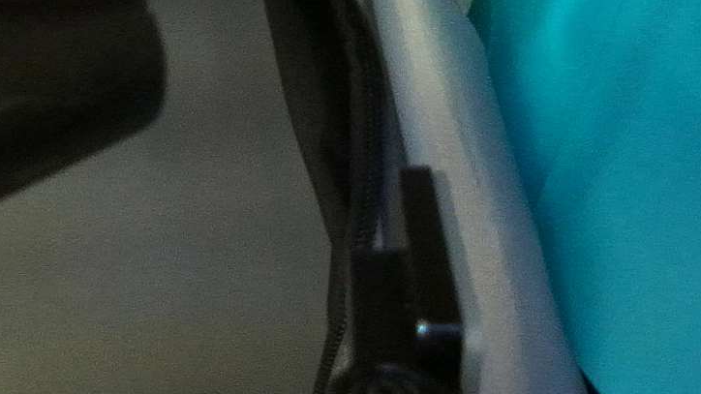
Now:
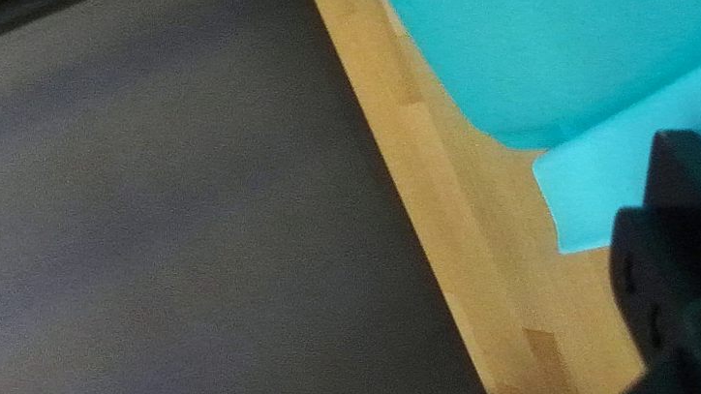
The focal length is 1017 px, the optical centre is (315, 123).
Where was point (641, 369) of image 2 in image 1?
on the gripper
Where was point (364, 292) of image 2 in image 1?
out of view
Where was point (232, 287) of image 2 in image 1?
out of view
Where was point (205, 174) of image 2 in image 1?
out of view
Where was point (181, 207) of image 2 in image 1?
out of view
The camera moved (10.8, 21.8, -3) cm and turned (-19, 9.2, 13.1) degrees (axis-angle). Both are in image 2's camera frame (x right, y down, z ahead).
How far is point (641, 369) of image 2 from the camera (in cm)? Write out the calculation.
Same point in image 1: it moves with the camera, so can't triangulate
Depth ≈ 10.6 cm
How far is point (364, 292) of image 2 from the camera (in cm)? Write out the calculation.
Same point in image 1: out of view, so can't triangulate
Depth ≈ 74.9 cm
